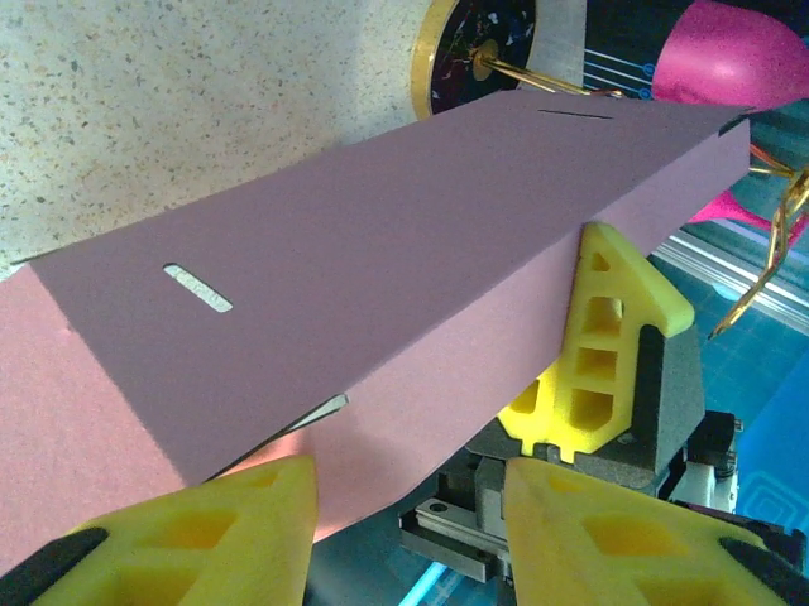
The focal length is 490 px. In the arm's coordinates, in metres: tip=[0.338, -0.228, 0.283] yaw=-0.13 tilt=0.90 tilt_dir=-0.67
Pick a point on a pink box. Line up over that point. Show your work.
Pink box: at (379, 291)
Where the gripper would land: (372, 446)
Offset right in the image ≈ 0.026 m
Offset up in the image ≈ 0.006 m
Image right, in the arm's axes = (cos(yaw), sin(yaw)) = (cos(-0.13), sin(-0.13)) = (0.992, -0.130)
Image up, in the arm's axes = (-sin(yaw), cos(yaw)) = (0.130, 0.992)
Move = offset right × image right + offset up × image up = 0.026 × (0.992, -0.130) + 0.006 × (0.130, 0.992) = (0.027, 0.003) m
Goal = tip + move = (0.338, -0.228) + (0.027, 0.003) = (0.365, -0.225) m
Length of the move = √(0.027² + 0.003²) = 0.027 m
Lined up before moving (within 0.02 m)? 0.027 ≥ 0.02, so no
